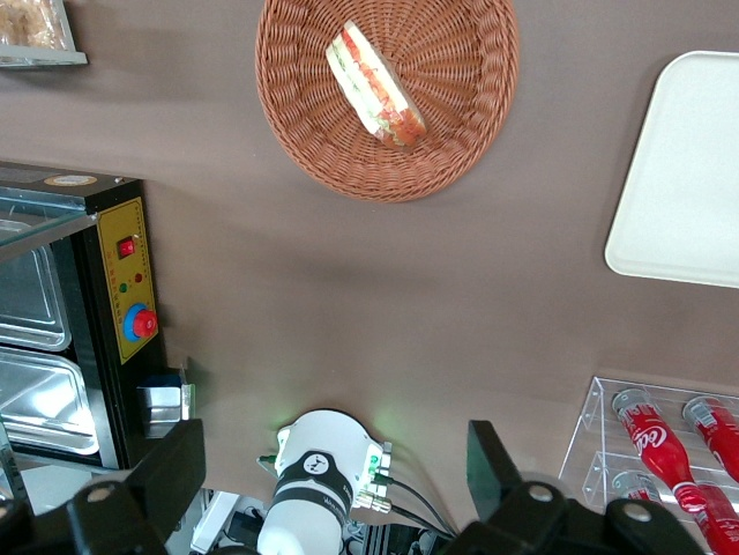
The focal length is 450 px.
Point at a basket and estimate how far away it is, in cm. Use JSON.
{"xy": [453, 51], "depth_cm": 51.6}
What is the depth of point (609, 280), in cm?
61.0
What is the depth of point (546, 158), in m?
0.558
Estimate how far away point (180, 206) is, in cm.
65.8
